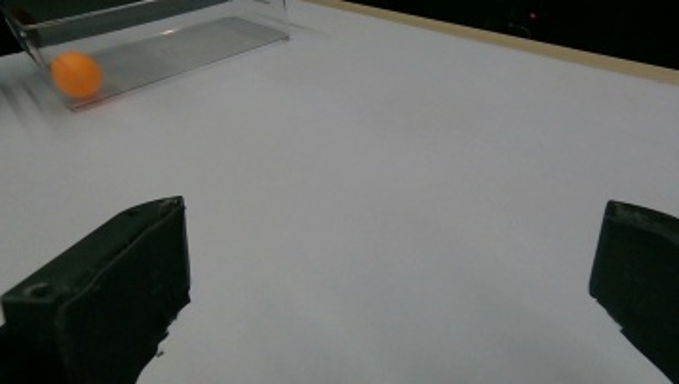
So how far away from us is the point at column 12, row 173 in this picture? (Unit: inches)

Approximately 12.1 inches

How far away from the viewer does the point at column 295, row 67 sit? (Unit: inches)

Approximately 16.9 inches

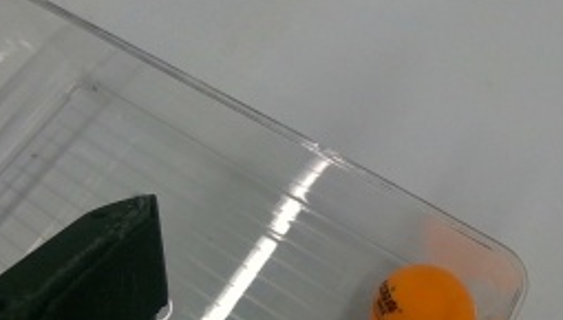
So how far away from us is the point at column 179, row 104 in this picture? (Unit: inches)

Approximately 11.3 inches

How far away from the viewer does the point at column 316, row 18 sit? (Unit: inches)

Approximately 11.6 inches

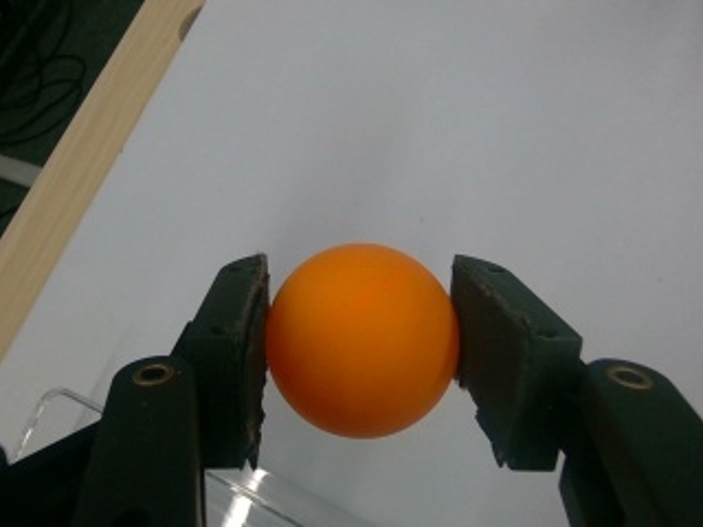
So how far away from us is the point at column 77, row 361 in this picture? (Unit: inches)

Approximately 12.6 inches

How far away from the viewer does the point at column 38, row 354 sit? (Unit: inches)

Approximately 13.0 inches

